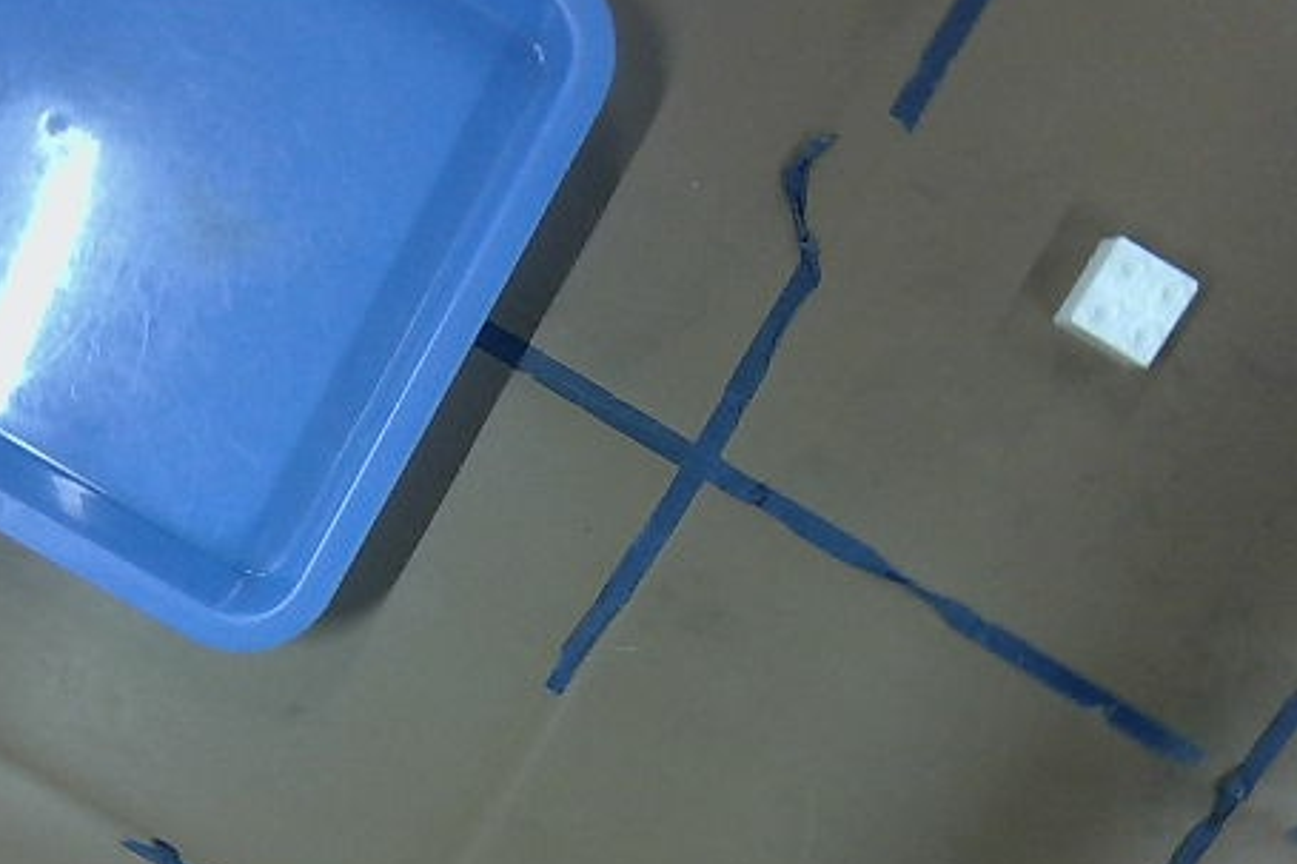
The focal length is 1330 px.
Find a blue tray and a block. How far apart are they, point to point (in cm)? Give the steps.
Blue tray: pixel (123, 229), depth: about 47.5 cm
Block: pixel (1130, 295), depth: about 44.6 cm
Difference in the image plane: about 34.9 cm
Depth difference = 47.5 - 44.6 = 2.9 cm
Total distance = sqrt(difference in the image plane^2 + depth difference^2) = sqrt(34.9^2 + 2.9^2) = 35.0 cm
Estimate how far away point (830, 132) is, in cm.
45.8
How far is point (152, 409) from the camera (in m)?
0.487
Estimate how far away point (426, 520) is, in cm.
49.1
